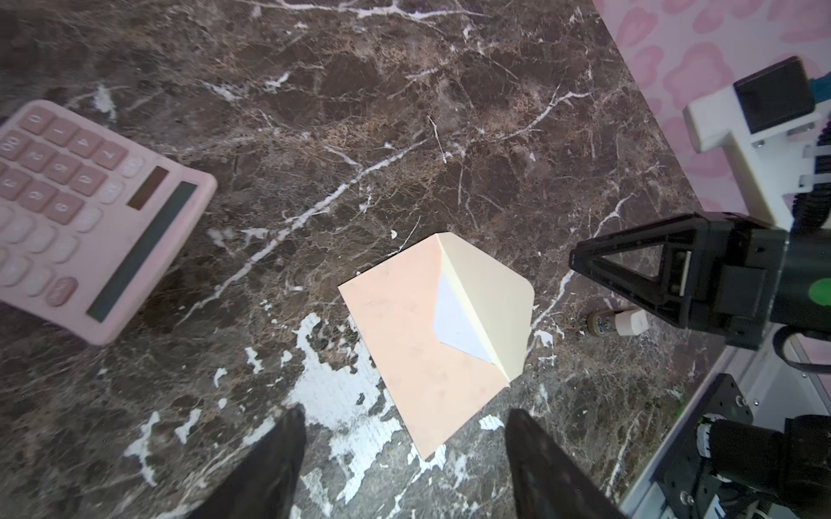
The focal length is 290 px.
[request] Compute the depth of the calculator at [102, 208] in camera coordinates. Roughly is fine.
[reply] 20 cm
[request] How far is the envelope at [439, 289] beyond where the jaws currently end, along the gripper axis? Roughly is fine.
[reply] 18 cm
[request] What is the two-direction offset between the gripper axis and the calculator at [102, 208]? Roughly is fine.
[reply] 20 cm to the left; 3 cm up
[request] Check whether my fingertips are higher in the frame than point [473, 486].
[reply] Yes
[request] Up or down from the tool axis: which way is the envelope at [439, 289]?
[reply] Down
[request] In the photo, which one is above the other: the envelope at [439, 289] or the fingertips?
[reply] The envelope at [439, 289]
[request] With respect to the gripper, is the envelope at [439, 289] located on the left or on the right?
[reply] Right
